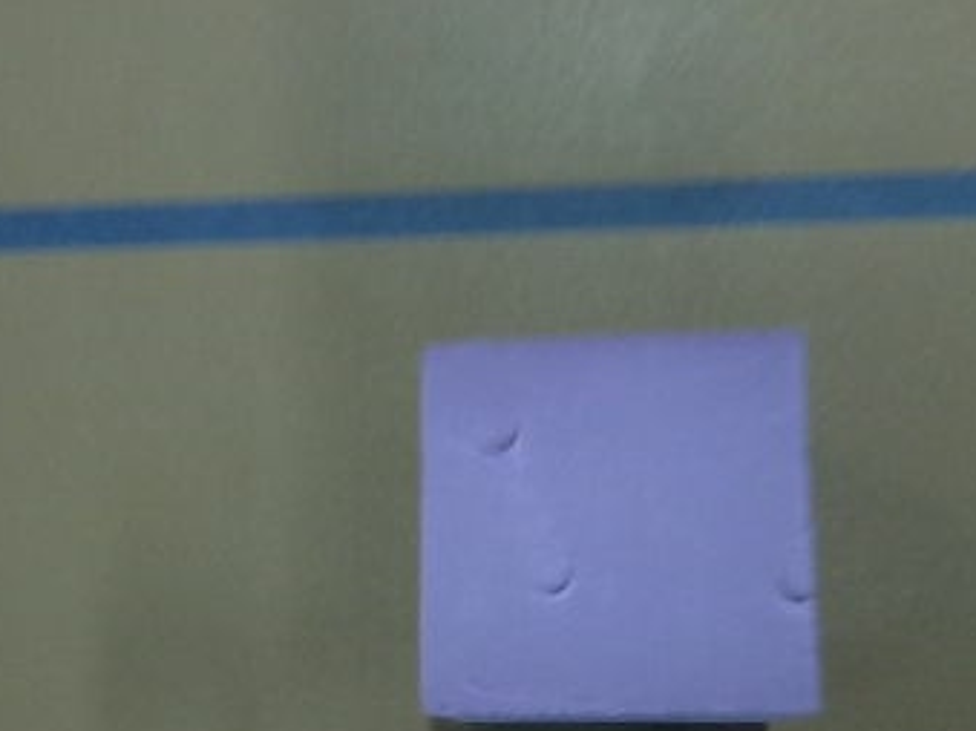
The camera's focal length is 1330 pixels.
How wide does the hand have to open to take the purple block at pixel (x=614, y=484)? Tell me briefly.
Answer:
Maybe 0.061m.
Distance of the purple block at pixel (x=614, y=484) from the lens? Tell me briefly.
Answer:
Depth: 0.213m.
